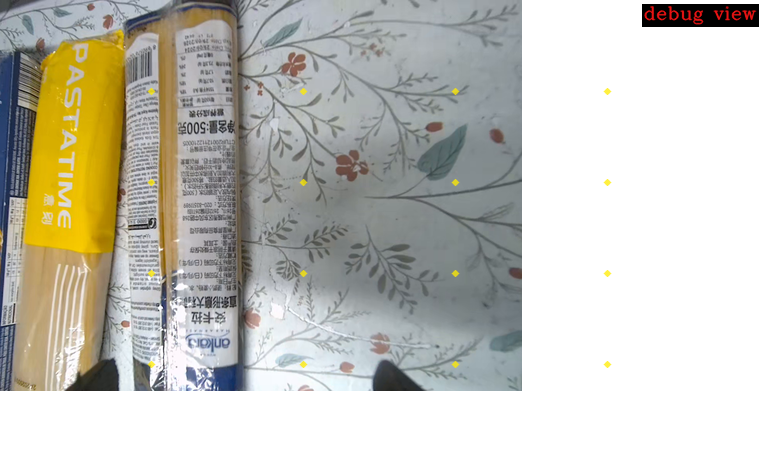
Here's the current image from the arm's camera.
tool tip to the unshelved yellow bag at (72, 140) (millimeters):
193
